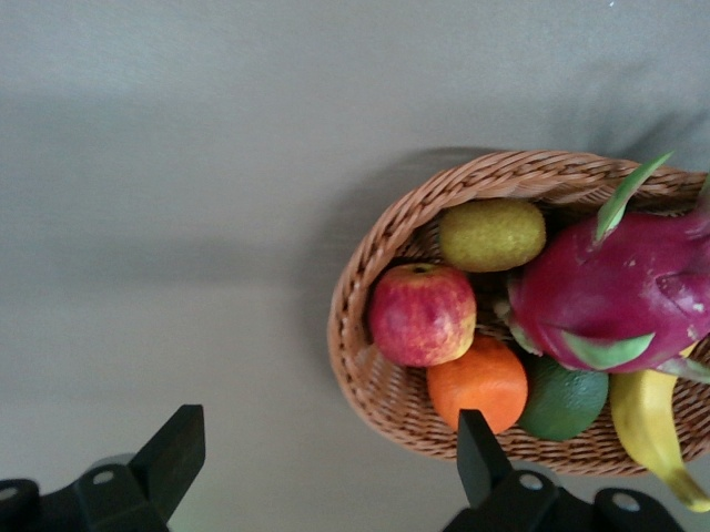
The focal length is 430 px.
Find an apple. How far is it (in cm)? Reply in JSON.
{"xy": [423, 304], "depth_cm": 26.5}
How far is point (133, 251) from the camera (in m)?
0.329
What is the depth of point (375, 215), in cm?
32.2
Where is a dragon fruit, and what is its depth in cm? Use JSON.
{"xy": [612, 299], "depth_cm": 23.3}
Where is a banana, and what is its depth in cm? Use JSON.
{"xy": [639, 394], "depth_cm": 30.7}
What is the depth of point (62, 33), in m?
0.270
